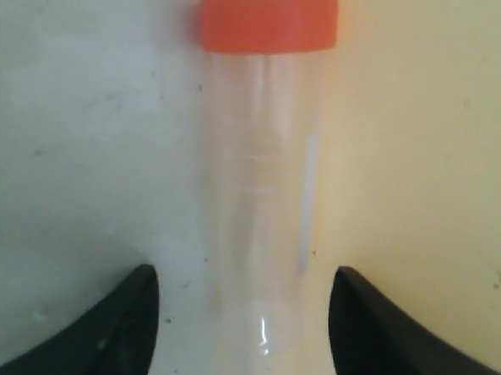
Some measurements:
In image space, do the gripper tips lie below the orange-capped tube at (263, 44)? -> yes
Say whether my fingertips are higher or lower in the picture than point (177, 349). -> higher
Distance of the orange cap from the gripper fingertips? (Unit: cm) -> 7.3
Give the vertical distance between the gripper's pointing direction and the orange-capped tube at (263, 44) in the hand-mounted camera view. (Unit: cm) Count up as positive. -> 6.9
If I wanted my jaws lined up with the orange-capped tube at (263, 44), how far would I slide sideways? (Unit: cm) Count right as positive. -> 0.4
